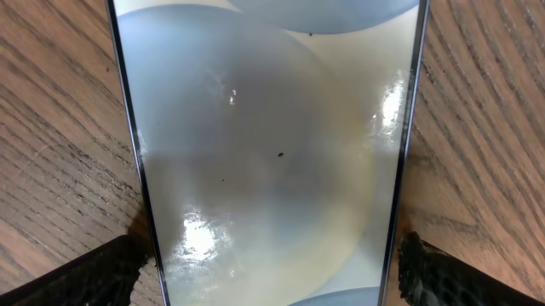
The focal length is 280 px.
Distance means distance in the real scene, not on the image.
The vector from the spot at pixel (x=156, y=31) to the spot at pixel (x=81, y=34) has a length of 2 centimeters.
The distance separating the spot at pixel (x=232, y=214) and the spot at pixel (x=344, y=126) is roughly 5 centimeters.
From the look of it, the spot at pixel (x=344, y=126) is 8 centimeters from the camera.
